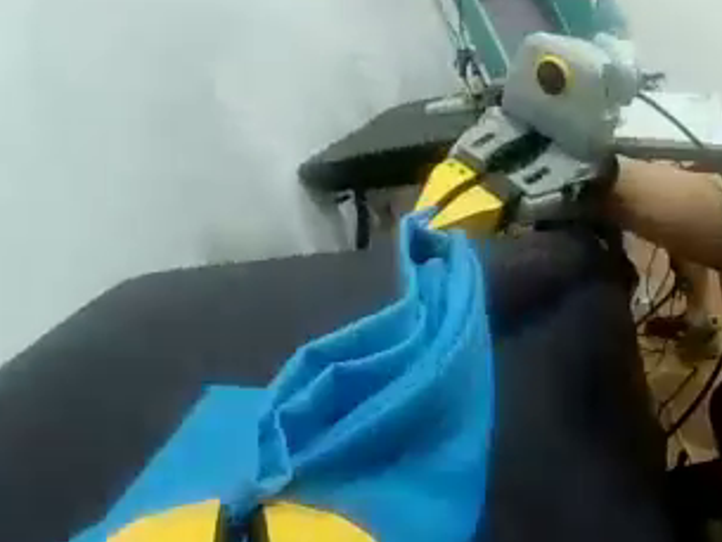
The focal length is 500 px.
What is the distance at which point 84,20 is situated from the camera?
67.9 centimetres

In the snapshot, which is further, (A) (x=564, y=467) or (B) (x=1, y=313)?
(B) (x=1, y=313)

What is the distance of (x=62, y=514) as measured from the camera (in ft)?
0.869

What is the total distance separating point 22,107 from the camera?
574mm

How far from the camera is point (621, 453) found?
24.0 centimetres

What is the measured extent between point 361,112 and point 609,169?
1.520 metres

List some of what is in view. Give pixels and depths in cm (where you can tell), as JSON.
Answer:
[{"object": "blue cloth", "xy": [375, 422]}, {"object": "desk", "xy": [398, 140], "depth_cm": 134.8}]

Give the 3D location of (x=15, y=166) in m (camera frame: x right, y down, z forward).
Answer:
(-0.473, -0.152, 0.566)

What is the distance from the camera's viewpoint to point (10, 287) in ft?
1.818

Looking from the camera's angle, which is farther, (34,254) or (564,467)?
(34,254)

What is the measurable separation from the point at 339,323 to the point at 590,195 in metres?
0.245

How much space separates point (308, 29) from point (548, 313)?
1366 mm

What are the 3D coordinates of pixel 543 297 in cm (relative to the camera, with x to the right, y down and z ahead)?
(15.9, 2.1, 41.3)

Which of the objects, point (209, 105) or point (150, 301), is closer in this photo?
point (150, 301)

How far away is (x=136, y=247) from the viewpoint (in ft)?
2.573

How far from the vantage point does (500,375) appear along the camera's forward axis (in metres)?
0.333

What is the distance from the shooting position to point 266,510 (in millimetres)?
94

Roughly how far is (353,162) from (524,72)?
104.4 centimetres
